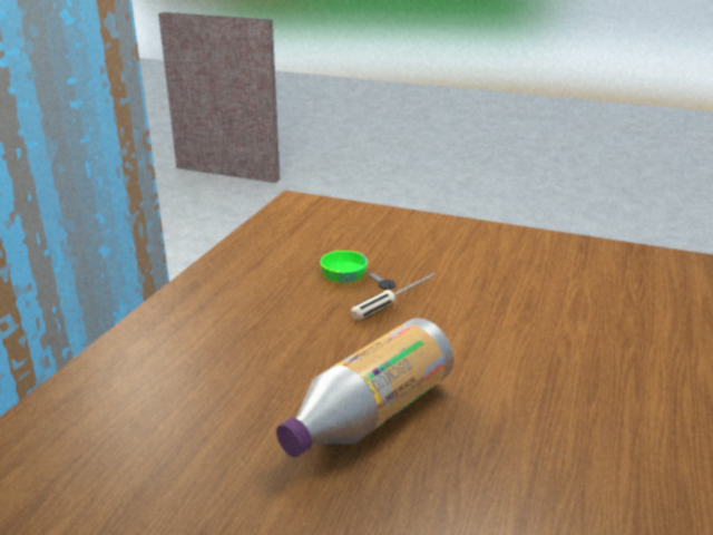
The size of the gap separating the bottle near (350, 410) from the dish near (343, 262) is 178 millimetres.
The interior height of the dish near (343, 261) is 14 millimetres.
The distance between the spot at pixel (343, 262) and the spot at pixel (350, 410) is 363 millimetres.
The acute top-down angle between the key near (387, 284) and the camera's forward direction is 26°.
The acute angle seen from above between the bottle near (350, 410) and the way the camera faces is 43°.
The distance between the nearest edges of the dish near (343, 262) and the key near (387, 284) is 6 millimetres.
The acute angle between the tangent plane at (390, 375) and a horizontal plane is 43°.
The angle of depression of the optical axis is 28°.
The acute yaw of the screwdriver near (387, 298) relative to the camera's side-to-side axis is 44°.
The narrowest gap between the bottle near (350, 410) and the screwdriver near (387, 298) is 87 millimetres.
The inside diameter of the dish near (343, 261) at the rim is 58 millimetres.
